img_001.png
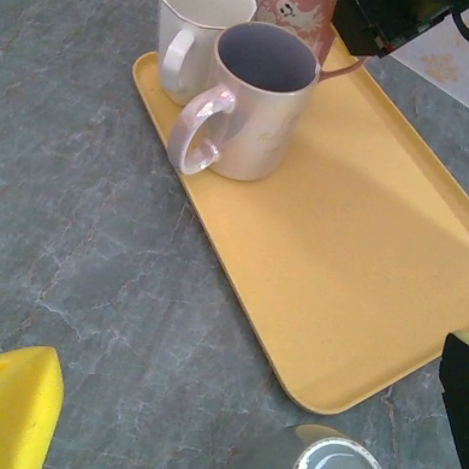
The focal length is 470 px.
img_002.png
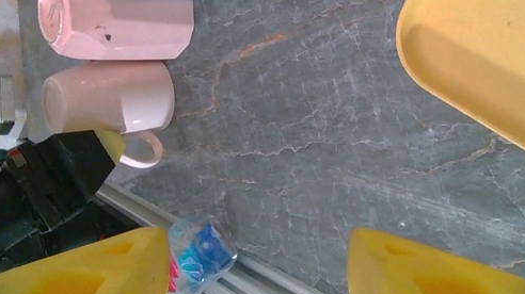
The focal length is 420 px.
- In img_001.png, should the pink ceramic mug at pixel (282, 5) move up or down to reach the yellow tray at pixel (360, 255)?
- down
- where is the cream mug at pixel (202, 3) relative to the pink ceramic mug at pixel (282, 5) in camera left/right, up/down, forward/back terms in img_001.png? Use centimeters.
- left: 7.1 cm, up: 0.6 cm and forward: 1.0 cm
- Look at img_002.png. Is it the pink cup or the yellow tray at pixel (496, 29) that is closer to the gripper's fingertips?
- the yellow tray
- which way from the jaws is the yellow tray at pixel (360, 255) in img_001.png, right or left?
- right
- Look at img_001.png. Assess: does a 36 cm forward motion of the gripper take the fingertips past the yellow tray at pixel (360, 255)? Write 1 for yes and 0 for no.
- 1
